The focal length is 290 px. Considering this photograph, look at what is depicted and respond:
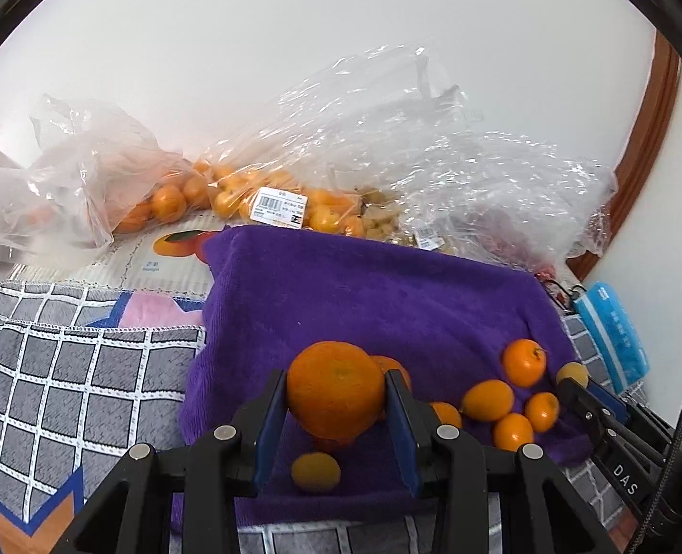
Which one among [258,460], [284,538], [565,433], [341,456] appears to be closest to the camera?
[258,460]

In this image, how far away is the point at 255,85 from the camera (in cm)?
28.0

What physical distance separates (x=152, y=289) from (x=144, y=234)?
0.081 meters

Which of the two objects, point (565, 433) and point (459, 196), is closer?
point (565, 433)

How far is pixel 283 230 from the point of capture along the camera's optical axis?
0.237 m

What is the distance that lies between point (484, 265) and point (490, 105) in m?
0.238

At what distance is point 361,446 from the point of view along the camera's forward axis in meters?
0.156

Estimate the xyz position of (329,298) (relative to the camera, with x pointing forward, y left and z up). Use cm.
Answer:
(23.7, 0.9, -1.8)

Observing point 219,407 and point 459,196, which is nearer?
point 219,407

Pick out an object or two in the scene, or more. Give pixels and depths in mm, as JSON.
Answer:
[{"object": "orange", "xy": [335, 388], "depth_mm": 98}]

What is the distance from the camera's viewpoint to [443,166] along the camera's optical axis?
28.6 centimetres

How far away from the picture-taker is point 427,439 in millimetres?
70

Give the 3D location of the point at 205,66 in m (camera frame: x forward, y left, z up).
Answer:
(0.249, 0.153, 0.251)

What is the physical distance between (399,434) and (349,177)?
263mm

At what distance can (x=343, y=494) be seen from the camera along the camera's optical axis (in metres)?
0.130

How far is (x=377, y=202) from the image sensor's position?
0.315 metres

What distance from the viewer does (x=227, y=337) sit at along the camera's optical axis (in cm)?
16.2

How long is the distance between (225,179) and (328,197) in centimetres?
11.3
